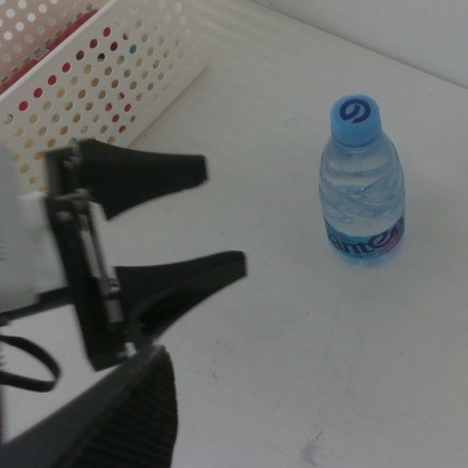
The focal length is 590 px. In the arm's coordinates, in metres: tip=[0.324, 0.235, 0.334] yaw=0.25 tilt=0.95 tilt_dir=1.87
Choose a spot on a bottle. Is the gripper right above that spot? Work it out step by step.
Bottle: pixel (363, 189)
Where the gripper would land: below the image
Error right in the image ≈ 0.007 m
Error up in the image ≈ 0.217 m
Image right, in the arm's axes = (cos(yaw), sin(yaw)) = (cos(0.25), sin(0.25)) = (0.969, 0.247)
Image up, in the arm's axes = (-sin(yaw), cos(yaw)) = (-0.247, 0.969)
Move = error right · image right + error up · image up = 0.007 · (0.969, 0.247) + 0.217 · (-0.247, 0.969) = (-0.047, 0.212) m
Target = tip + move = (0.324, 0.235) + (-0.047, 0.212) = (0.277, 0.447) m
Length of the move = √((-0.047)² + 0.212²) = 0.217 m
Lined up (within 0.02 m)? 0.217 ≥ 0.02, so no
